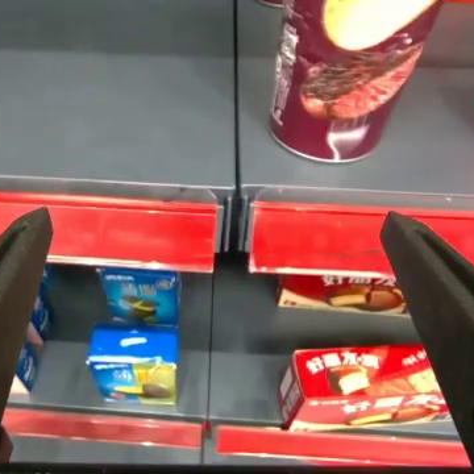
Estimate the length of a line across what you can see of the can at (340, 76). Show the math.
Physical size ≈ 6.3 cm
Edge pixels: (276, 71), (404, 82)
Size in pixels = sqrt((404 - 276)^2 + (82 - 71)^2) = 128 px
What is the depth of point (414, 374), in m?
0.431
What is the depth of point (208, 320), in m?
0.565
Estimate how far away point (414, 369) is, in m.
0.433
